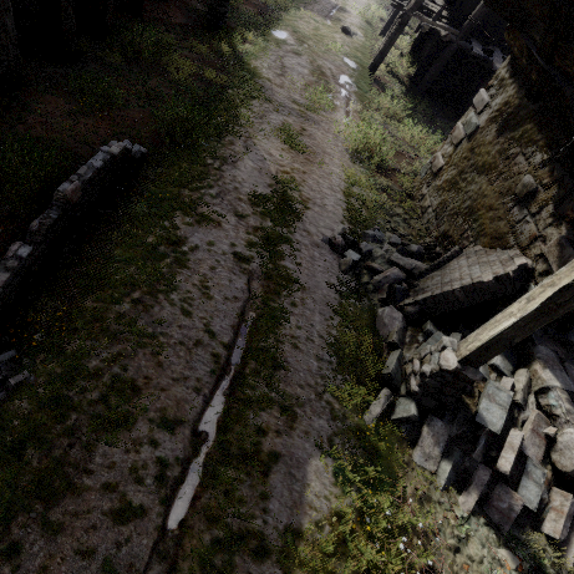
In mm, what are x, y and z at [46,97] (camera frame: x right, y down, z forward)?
(-5157, -4074, 8110)

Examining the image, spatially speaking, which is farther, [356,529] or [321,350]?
[321,350]

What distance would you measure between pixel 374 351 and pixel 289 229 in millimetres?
2954

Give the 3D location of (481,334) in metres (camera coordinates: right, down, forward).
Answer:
(2.52, 0.60, 5.36)

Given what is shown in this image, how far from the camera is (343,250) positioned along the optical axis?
8.05 m

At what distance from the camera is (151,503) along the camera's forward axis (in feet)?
13.3

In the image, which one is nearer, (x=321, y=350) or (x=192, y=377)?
(x=192, y=377)

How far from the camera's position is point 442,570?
4.92 meters

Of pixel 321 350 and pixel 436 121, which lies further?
pixel 436 121

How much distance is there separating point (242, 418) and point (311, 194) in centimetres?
576

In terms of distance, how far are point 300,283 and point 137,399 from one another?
3442 mm

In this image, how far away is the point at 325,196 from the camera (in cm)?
934

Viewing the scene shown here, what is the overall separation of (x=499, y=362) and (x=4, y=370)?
704cm

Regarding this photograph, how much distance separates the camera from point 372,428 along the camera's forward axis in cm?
574

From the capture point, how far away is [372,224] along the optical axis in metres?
9.56

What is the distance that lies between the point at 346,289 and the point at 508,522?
404cm

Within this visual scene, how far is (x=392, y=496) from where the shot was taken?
17.3ft

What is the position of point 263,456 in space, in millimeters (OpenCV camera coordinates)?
(-295, 2004, 4834)

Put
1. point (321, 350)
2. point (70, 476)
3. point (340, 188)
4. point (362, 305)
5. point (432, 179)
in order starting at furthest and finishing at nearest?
point (432, 179), point (340, 188), point (362, 305), point (321, 350), point (70, 476)

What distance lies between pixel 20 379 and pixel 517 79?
1056 centimetres

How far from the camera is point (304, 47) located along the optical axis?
16645 millimetres

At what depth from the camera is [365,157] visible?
1204 cm

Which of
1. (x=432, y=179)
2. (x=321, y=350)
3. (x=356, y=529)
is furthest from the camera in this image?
(x=432, y=179)
